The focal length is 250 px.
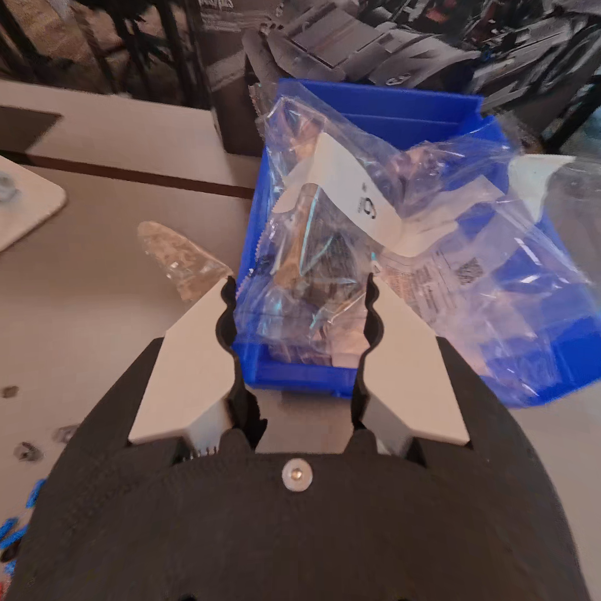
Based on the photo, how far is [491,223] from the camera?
19.1cm

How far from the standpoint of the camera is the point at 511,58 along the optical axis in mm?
236

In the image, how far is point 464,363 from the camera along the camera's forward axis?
79 mm

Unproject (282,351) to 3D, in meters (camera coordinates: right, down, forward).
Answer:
(-0.014, 0.038, 0.192)

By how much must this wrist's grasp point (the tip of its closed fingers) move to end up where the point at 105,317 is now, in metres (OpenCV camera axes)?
(-0.187, 0.031, 0.090)

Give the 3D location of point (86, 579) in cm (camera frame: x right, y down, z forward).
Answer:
(-3.2, 4.2, 3.8)

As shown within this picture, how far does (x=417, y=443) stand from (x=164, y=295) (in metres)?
0.259

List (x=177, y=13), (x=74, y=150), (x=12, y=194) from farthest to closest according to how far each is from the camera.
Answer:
(x=177, y=13) → (x=74, y=150) → (x=12, y=194)

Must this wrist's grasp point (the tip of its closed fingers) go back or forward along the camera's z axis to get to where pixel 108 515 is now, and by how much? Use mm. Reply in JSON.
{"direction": "back", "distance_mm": 106}

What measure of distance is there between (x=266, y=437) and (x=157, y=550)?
0.579 feet

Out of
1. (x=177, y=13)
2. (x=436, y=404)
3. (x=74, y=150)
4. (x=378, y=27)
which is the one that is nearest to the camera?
(x=436, y=404)

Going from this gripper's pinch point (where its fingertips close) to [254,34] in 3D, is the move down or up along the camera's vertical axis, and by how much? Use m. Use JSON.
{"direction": "up", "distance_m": 0.244}

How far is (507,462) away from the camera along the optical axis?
5.5 centimetres

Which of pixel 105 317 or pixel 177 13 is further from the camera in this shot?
pixel 177 13

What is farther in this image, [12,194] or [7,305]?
[12,194]

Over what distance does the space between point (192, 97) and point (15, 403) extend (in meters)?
2.122

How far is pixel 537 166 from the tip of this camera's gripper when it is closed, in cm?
18.5

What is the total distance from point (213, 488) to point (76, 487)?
0.095 ft

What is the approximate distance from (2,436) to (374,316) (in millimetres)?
294

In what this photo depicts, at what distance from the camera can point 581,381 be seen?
15.0cm

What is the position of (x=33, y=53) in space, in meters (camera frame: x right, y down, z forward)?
(-1.751, -1.623, 1.656)

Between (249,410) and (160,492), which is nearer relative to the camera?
(160,492)

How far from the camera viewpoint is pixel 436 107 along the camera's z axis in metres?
0.273

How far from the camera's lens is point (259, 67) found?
0.878ft

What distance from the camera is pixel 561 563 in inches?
1.67

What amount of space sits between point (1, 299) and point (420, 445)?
372 millimetres

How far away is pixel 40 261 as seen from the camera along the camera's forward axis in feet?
0.873
